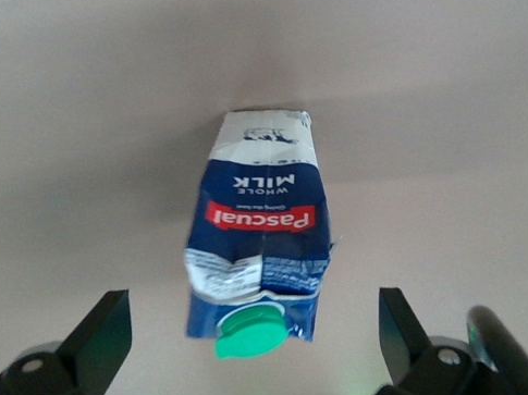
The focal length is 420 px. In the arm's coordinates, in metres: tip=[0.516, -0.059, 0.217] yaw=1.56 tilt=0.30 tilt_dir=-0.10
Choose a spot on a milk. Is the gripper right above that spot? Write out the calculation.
Milk: pixel (256, 232)
Where the gripper would land: (256, 278)
Offset right in the image ≈ -0.002 m
Offset up in the image ≈ 0.007 m
Image right, in the arm's axes = (cos(yaw), sin(yaw)) = (cos(1.56), sin(1.56)) = (0.011, 1.000)
Image up, in the arm's axes = (-sin(yaw), cos(yaw)) = (-1.000, 0.011)
Move = offset right × image right + offset up × image up = -0.002 × (0.011, 1.000) + 0.007 × (-1.000, 0.011) = (-0.007, -0.002) m
Goal = tip + move = (0.516, -0.059) + (-0.007, -0.002) = (0.509, -0.061) m
Distance to move = √((-0.007)² + (-0.002)²) = 0.007 m
Lined up (within 0.02 m)? 0.007 < 0.02, so yes
